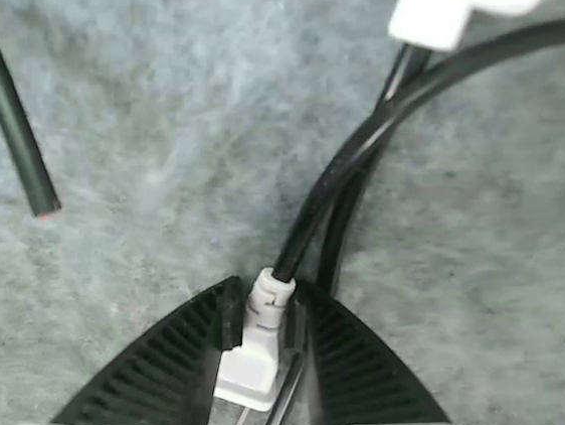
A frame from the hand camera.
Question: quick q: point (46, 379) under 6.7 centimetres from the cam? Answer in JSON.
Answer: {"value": false}

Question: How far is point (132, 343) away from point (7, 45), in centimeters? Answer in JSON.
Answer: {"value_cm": 6.7}

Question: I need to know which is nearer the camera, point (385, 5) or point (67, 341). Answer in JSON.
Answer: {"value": "point (385, 5)"}

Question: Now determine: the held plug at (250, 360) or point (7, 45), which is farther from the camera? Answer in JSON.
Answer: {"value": "held plug at (250, 360)"}

